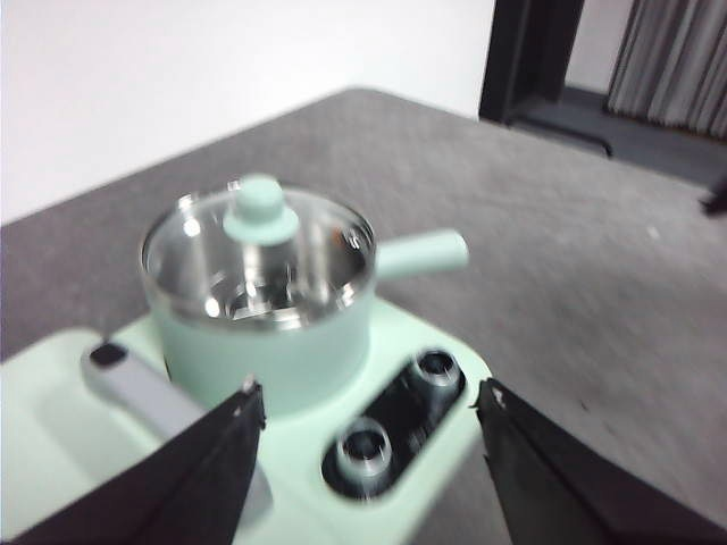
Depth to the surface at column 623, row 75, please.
117.3 inches
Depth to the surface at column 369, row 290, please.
13.7 inches
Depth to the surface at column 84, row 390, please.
12.6 inches
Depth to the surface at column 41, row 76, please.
22.7 inches
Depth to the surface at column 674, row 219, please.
27.3 inches
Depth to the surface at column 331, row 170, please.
29.7 inches
